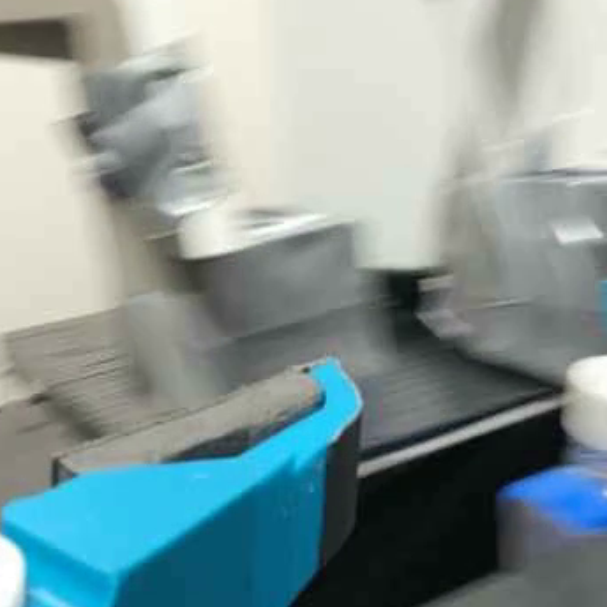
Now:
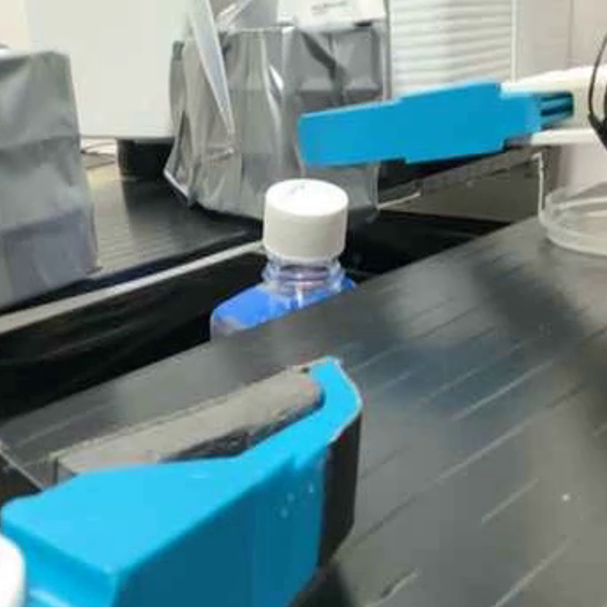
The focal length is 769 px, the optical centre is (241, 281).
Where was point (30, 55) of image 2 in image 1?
[327, 228]
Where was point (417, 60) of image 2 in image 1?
out of view
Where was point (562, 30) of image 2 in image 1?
out of view
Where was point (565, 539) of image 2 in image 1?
out of view
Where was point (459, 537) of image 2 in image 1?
out of view
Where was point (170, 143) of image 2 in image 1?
[422, 276]
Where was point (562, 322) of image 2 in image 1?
out of view
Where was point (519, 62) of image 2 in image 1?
out of view
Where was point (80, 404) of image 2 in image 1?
out of view
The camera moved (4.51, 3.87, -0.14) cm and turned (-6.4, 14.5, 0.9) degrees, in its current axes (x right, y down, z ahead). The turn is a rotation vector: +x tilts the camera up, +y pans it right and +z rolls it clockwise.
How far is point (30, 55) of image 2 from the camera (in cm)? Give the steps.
Match in image 1: (327, 228)
Lens distortion: small
With the camera's turn undone = (327, 228) rotated by (6.4, -14.5, -0.9) degrees = (129, 140)
Parallax in x = 129 - 30 = 99 px
Pixels from centre = 129 - 241 = -112 px
Depth = (focal length * move right - pixels from centre * move ahead) / parallax = (769 * 4.51 - (-112) * (-0.14)) / 99 = (3468.19 - 15.68) / 99 = 3452.51 / 99 = 34.9 cm
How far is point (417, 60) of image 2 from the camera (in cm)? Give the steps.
Match in image 1: out of view, so can't triangulate
Depth ≈ 49.7 cm
